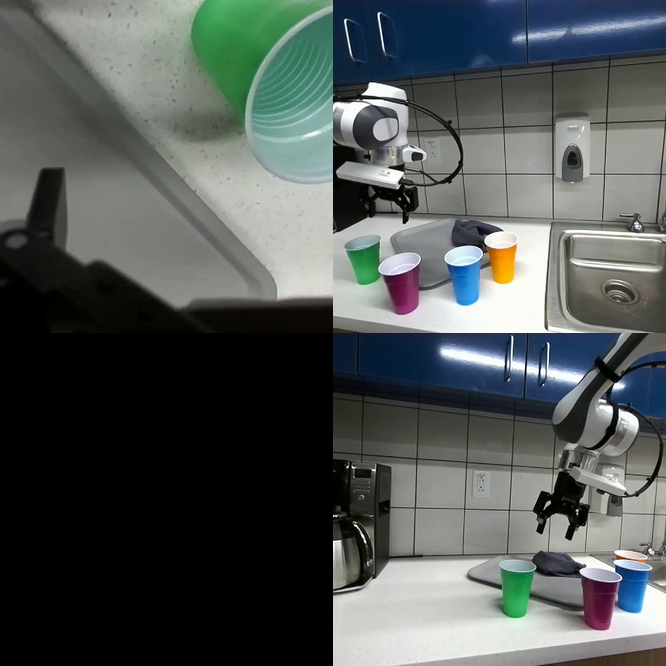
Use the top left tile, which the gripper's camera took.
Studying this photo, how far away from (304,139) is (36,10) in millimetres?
171

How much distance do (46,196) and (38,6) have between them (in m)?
0.197

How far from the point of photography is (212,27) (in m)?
0.304

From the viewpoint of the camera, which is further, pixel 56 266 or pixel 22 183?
pixel 22 183

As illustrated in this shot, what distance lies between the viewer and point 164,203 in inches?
15.79

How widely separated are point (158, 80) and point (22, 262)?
0.259m

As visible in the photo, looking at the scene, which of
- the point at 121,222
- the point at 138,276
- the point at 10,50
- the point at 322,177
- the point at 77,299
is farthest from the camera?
the point at 138,276

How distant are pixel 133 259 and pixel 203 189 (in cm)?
7.8

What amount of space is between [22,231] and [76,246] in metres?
0.285

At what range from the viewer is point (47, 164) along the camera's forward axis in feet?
1.171

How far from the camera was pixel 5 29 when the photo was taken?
29.5 centimetres

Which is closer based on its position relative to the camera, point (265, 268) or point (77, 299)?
point (77, 299)

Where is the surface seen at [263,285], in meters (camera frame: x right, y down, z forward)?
(0.082, 0.102, 0.477)

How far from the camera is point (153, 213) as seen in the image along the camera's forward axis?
402mm

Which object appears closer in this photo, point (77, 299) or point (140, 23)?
point (77, 299)

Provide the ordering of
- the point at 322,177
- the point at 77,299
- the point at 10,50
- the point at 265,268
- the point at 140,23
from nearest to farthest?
1. the point at 77,299
2. the point at 322,177
3. the point at 10,50
4. the point at 140,23
5. the point at 265,268

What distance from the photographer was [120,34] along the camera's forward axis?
32.5cm

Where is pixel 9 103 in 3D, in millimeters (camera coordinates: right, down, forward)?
(-99, -40, 321)

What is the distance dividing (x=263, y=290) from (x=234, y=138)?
0.518 ft

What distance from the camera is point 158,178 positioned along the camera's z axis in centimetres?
37.7

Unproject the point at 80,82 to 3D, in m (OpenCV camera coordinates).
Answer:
(-0.053, -0.052, 0.319)

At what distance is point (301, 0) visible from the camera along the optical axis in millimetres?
253

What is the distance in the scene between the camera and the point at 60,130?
34.2cm
